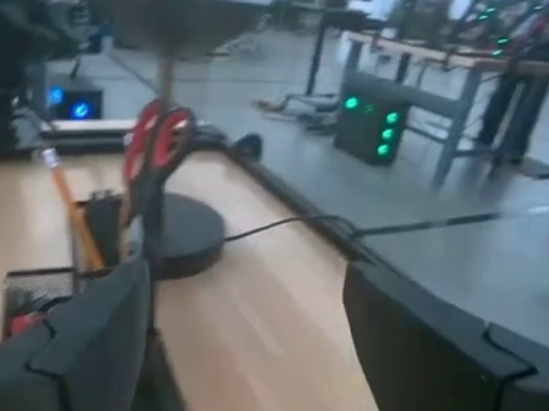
I'd like to know which is nearer the camera: the surface at [304, 143] or the surface at [501, 245].
Answer: surface at [501, 245]
Between the surface at [420, 51] and the surface at [312, 249], which is further from where the shot was taken?
Answer: surface at [420, 51]
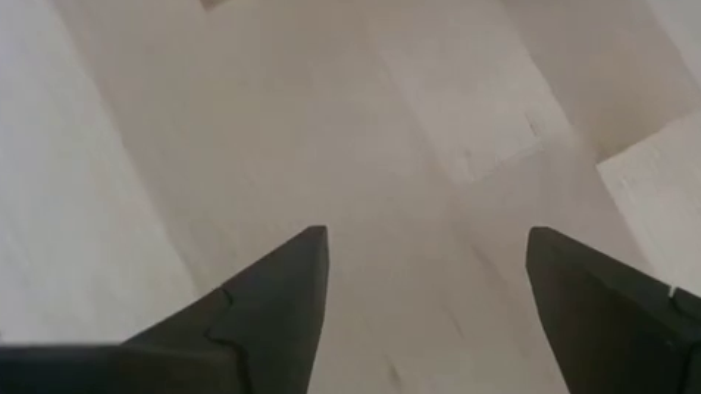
I'd like to know which is nearer the camera: the surface at [302, 340] or the surface at [141, 290].
Answer: surface at [302, 340]
Between the surface at [403, 369] and the surface at [575, 288], which is further from where the shot was taken?
Answer: surface at [403, 369]
